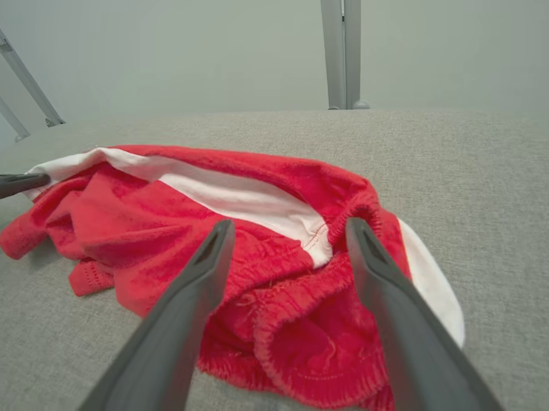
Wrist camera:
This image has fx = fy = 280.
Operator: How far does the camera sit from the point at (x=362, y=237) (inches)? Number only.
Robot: 3.7
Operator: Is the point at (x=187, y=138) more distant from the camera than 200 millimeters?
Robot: yes
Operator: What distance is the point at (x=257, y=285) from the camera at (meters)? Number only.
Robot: 0.128
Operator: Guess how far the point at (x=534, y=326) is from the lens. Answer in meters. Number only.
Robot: 0.125
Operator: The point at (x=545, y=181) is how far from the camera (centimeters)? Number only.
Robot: 18.8
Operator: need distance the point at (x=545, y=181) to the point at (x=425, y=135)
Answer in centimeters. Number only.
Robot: 10.0
